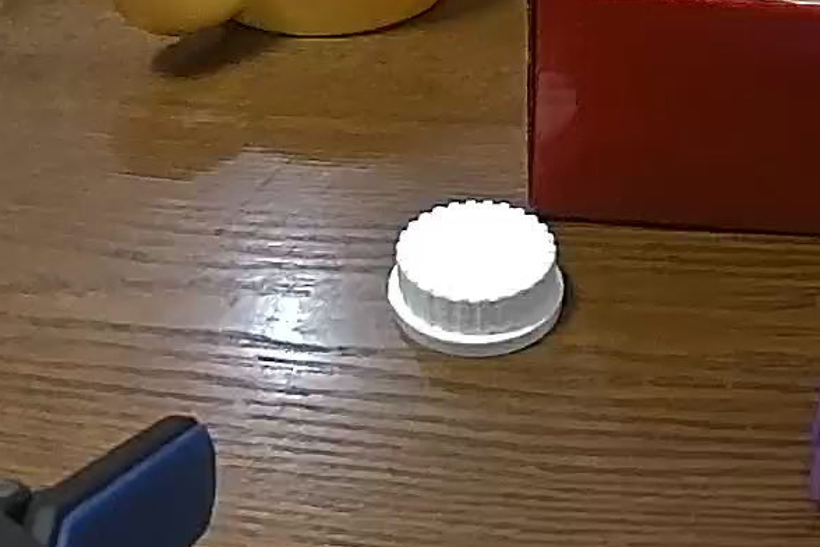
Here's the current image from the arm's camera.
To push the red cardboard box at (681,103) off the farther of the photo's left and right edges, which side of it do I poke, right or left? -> right
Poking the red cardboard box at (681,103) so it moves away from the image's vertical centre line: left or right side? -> left
